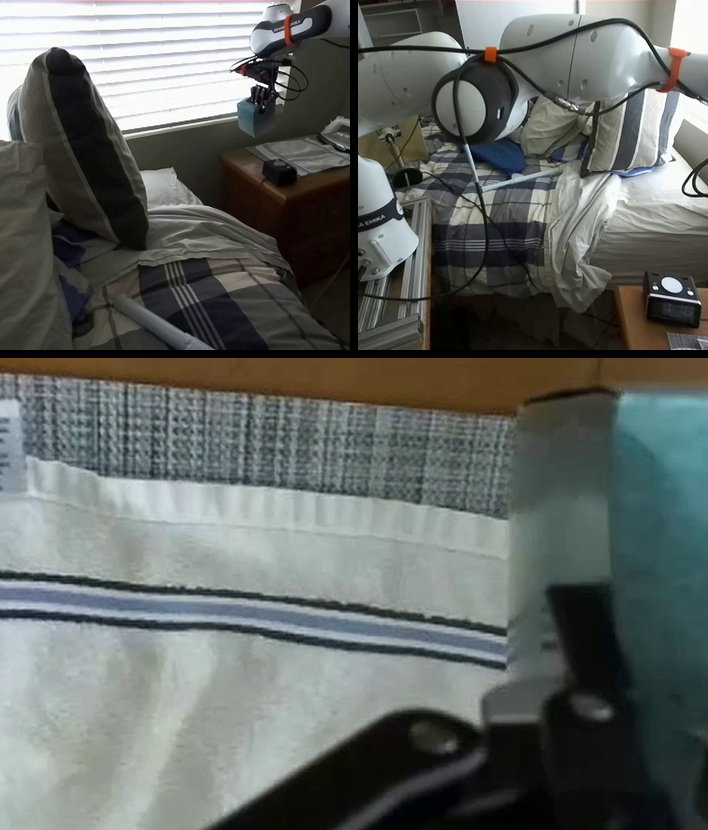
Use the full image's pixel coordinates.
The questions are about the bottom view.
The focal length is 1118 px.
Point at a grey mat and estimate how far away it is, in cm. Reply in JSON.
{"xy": [226, 434], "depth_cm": 35.9}
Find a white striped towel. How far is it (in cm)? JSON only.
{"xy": [104, 726], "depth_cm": 39.2}
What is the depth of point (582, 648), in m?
0.143
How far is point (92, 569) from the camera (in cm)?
36.8
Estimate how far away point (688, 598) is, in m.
0.142
